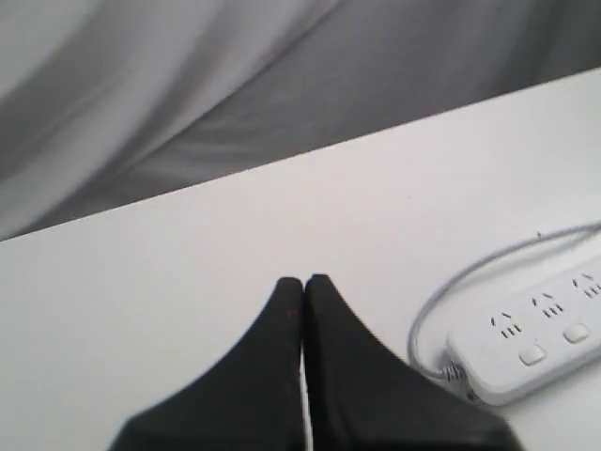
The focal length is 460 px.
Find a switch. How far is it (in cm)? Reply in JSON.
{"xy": [577, 333], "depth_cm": 37.4}
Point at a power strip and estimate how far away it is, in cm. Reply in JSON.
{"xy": [524, 342], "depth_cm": 38.0}
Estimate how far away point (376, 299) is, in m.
0.477
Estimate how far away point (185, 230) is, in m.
0.623
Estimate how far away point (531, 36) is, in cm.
122.3
